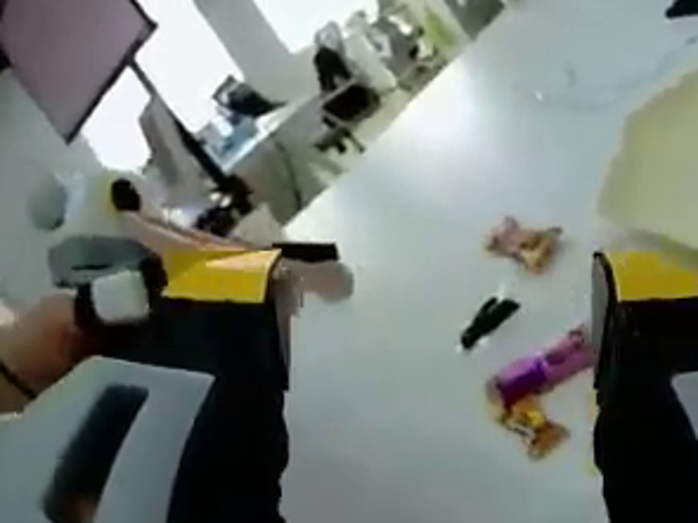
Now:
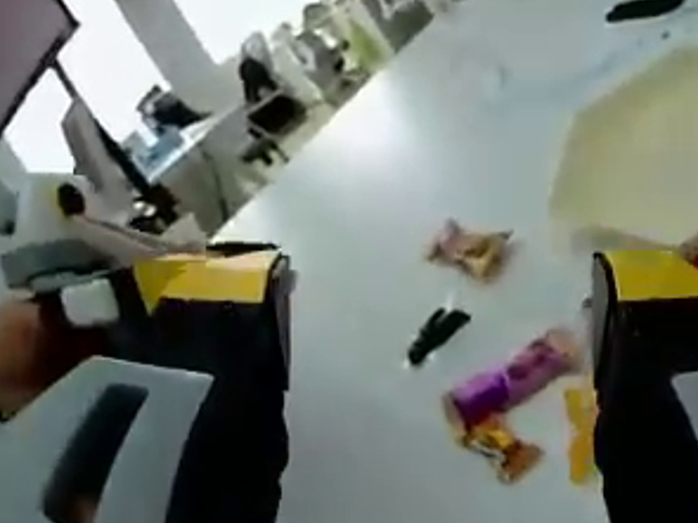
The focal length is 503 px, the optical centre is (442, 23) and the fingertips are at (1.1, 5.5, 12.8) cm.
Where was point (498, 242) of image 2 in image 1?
[549, 237]
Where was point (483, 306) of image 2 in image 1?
[533, 296]
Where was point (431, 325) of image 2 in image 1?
[484, 312]
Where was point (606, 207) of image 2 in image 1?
[649, 207]
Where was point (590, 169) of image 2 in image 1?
[636, 171]
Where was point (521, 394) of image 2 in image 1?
[558, 377]
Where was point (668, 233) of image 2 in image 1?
[697, 235]
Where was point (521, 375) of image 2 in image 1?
[559, 360]
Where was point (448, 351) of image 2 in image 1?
[497, 337]
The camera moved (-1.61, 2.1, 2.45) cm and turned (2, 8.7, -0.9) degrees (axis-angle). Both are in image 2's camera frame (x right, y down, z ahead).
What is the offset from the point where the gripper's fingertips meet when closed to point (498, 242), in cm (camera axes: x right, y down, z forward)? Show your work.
Match in image 1: (549, 237)
Lens distortion: too large to triangulate
Depth by eye ≈ 34.5 cm
Right of the camera ≈ 4.1 cm
Down from the camera ≈ 16.2 cm
From the fingertips = (right, down, depth) - fingertips = (4.1, 16.2, 34.5) - (1.1, 5.5, 12.8) = (3.0, 10.7, 21.7) cm
Between the fingers? no
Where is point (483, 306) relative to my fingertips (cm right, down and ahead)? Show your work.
Match in image 1: (533, 296)
Lens distortion: too large to triangulate
Depth by eye ≈ 31.0 cm
Right of the camera ≈ 2.9 cm
Down from the camera ≈ 19.7 cm
From the fingertips = (right, down, depth) - fingertips = (2.9, 19.7, 31.0) - (1.1, 5.5, 12.8) = (1.8, 14.2, 18.2) cm
Between the fingers? no
